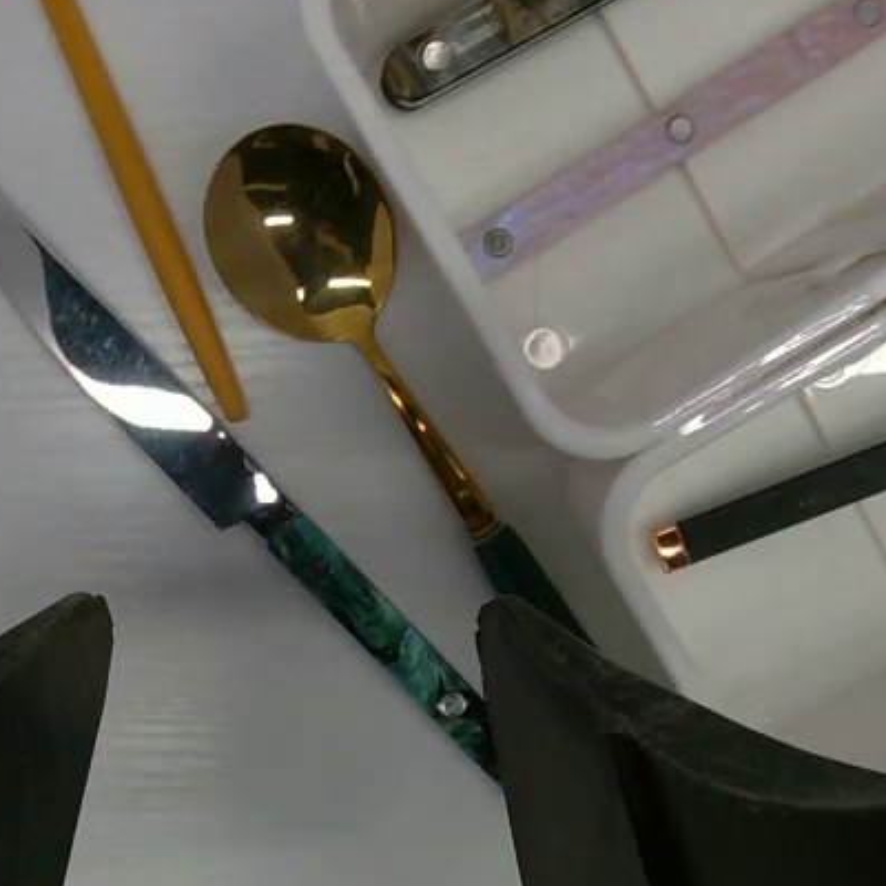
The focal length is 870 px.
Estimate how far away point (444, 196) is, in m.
0.194
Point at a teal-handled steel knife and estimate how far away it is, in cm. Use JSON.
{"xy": [111, 364], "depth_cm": 19.9}
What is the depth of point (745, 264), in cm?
19.6
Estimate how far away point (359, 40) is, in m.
0.174
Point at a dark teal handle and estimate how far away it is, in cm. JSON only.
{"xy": [514, 574], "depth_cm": 20.1}
